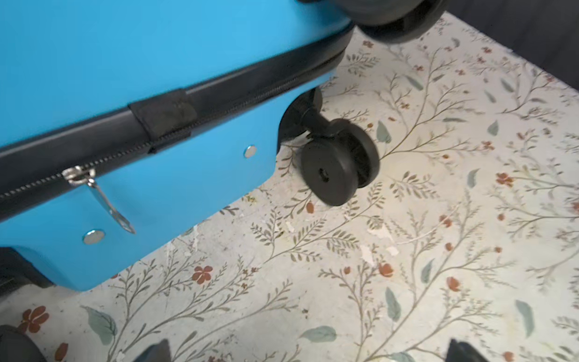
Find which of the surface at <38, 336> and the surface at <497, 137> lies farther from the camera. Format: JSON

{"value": "surface at <497, 137>"}

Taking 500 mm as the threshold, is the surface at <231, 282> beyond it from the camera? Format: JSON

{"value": false}

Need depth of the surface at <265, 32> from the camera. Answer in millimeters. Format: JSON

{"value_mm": 162}

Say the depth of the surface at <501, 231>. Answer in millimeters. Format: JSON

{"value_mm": 284}

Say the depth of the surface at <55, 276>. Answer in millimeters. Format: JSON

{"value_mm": 189}

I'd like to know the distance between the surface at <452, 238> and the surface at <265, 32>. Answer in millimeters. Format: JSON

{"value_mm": 229}

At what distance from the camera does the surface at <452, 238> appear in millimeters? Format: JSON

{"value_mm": 274}

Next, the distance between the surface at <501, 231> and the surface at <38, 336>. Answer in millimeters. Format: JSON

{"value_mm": 368}

